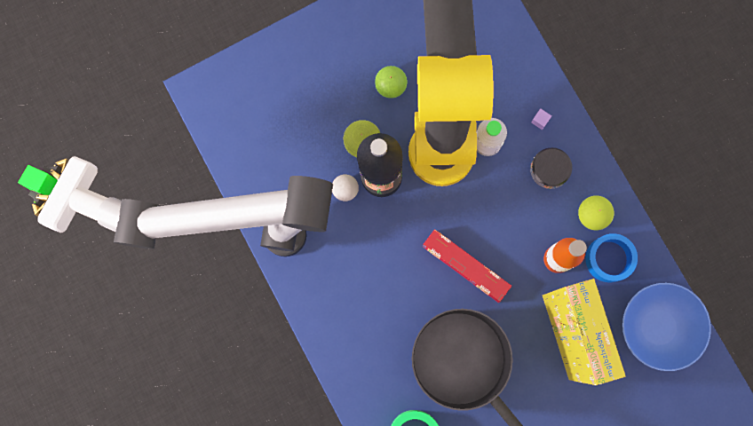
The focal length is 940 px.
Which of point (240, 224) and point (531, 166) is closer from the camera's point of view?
point (240, 224)

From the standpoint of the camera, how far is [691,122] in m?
2.83

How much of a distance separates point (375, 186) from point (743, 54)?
1.53 meters

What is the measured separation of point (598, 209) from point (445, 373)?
46.5 cm

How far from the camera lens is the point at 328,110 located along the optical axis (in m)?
2.06

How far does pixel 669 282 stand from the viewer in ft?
6.53

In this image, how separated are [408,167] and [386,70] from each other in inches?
8.38

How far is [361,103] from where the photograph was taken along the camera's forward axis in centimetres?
206.1

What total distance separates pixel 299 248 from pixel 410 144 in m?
0.33

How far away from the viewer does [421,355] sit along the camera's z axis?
77.84 inches

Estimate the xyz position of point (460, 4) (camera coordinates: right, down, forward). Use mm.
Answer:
(140, -348, 1575)

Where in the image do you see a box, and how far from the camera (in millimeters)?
(583, 334), 1705 millimeters

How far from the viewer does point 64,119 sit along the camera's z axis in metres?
2.88

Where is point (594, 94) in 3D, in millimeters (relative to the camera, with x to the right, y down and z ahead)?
(660, -359, 2849)

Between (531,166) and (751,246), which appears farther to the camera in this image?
(751,246)

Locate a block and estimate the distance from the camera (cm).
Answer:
(38,181), 170.2 cm

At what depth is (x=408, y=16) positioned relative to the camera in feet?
6.84

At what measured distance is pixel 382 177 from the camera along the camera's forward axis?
1801 millimetres
